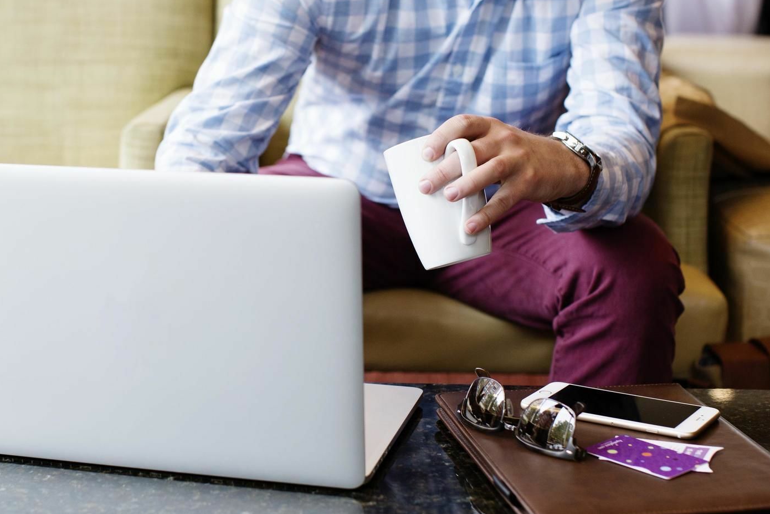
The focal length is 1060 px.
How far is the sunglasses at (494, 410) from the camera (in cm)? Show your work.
Edges: (460, 403), (582, 455)
Physical size parallel to the image plane ≈ 10.0 cm
Size in the image = √((582 − 460)² + (455 − 403)²) = 133 px
Depth = focal length × physical size / size in the image = 1060 × 10.0 / 133 = 79.7 cm
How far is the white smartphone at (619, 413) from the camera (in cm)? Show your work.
Edges: (529, 395), (709, 424)
Physical size parallel to the image plane ≈ 14.6 cm
Size in the image = √((709 − 529)² + (424 − 395)²) = 182 px
Depth = focal length × physical size / size in the image = 1060 × 14.6 / 182 = 85.0 cm
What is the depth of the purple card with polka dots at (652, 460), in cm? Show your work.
Edges: (586, 449), (703, 461)
Physical size parallel to the image plane ≈ 8.5 cm
Size in the image = √((703 − 586)² + (461 − 449)²) = 118 px
Depth = focal length × physical size / size in the image = 1060 × 8.5 / 118 = 76.4 cm
